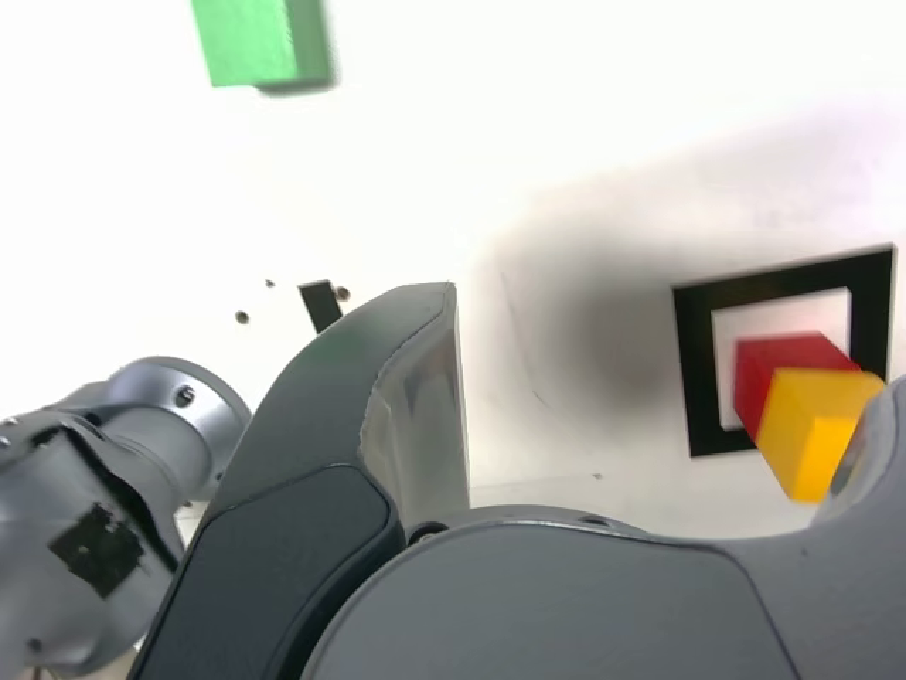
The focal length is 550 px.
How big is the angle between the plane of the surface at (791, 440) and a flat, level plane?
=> 90 deg
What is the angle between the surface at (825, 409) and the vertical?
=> 0 deg
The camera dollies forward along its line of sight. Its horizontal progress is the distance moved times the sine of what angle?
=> 27 deg
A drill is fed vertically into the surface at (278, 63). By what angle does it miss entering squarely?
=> 3 deg
